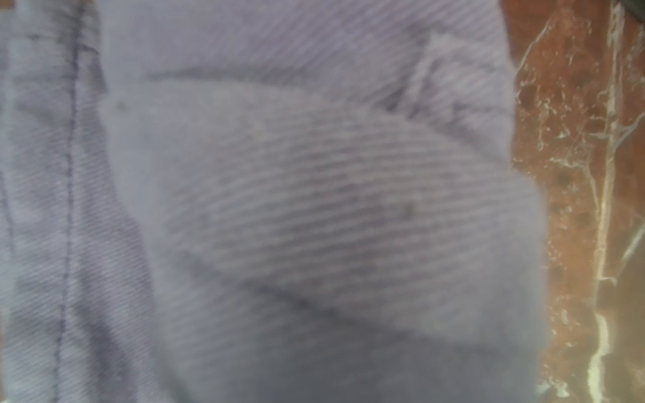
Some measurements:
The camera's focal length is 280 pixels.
Checking: how far is the spot at (560, 131) from my camera right now? I need it in cm.
=> Roughly 15.1 cm
Checking: how far is the spot at (34, 384) from my camera right now? I need it in cm.
=> Roughly 9.8 cm
Checking: how far is the spot at (22, 265) from my camera right now? I need it in cm.
=> Roughly 9.4 cm
Checking: how far is the spot at (555, 296) from my camera right now? I need it in cm.
=> Roughly 16.5 cm
Checking: how far is the spot at (75, 51) from my camera right now? I need it in cm.
=> Roughly 9.1 cm
